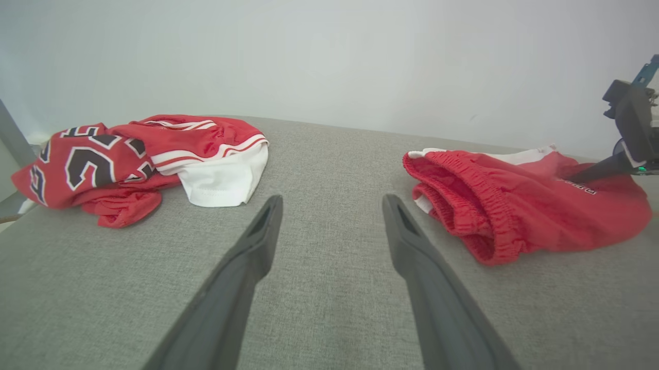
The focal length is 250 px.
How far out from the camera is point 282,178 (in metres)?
0.284

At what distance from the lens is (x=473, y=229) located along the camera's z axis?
0.197m

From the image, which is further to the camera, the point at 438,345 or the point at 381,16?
the point at 381,16

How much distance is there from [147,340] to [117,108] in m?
0.727

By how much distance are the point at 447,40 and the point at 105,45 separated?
75.7 centimetres

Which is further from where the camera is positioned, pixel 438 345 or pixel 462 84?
pixel 462 84

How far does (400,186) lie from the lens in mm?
284

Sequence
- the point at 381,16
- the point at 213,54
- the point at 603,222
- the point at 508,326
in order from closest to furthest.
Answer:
the point at 508,326 → the point at 603,222 → the point at 381,16 → the point at 213,54

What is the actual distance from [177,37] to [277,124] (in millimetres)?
345

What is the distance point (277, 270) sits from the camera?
195 mm

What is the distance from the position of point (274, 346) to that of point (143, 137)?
0.722ft

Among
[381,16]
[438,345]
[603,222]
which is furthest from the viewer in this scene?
[381,16]

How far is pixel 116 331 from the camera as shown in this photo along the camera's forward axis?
15.7cm

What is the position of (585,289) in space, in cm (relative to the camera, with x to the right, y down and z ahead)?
(21.2, 7.8, 19.6)

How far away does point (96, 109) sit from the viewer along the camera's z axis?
0.642m

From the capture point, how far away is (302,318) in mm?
170

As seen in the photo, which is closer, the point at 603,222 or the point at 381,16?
the point at 603,222

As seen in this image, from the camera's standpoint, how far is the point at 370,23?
0.488 meters

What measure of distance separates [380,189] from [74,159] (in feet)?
0.964

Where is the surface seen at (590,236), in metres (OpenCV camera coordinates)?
(0.238, 0.037, 0.217)

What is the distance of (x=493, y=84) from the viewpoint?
52.6cm

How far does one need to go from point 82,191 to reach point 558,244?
423 millimetres

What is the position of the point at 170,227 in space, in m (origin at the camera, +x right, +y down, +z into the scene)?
(-0.143, 0.028, 0.221)
